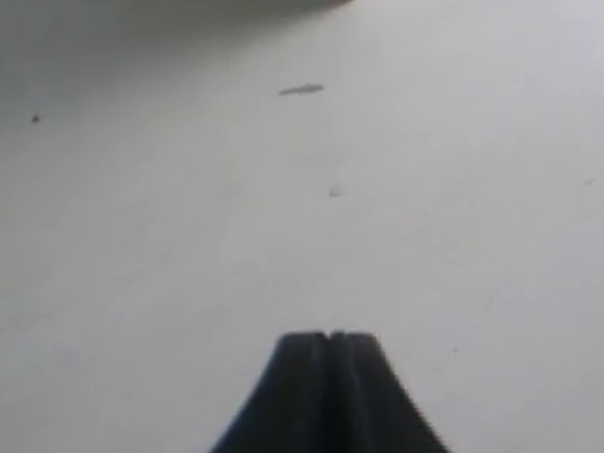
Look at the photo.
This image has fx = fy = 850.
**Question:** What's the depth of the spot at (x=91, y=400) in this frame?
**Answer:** Seen from the camera, the spot at (x=91, y=400) lies at a depth of 23.4 cm.

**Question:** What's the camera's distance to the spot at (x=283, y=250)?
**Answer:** From the viewpoint of this photo, the spot at (x=283, y=250) is 25.3 cm away.

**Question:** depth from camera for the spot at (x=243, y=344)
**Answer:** The camera's distance to the spot at (x=243, y=344) comes out to 24.8 cm.

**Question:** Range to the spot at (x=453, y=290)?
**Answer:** The scene depth at the spot at (x=453, y=290) is 27.1 cm.

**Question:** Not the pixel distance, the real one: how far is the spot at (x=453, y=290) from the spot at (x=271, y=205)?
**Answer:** The 3D distance between the spot at (x=453, y=290) and the spot at (x=271, y=205) comes to 6.6 cm.

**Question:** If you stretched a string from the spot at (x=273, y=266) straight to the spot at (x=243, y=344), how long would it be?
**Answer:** A string stretched from the spot at (x=273, y=266) to the spot at (x=243, y=344) would measure 2.4 cm.

